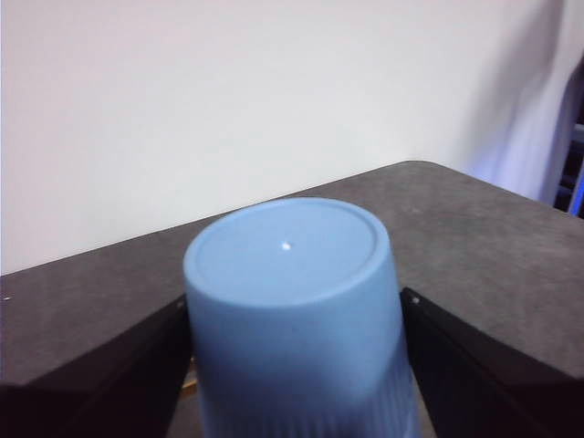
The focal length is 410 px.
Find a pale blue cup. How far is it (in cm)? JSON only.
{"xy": [295, 310], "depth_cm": 9.0}
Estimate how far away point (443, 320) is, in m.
0.107
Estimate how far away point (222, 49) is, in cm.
56.8
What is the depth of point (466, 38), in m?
0.776
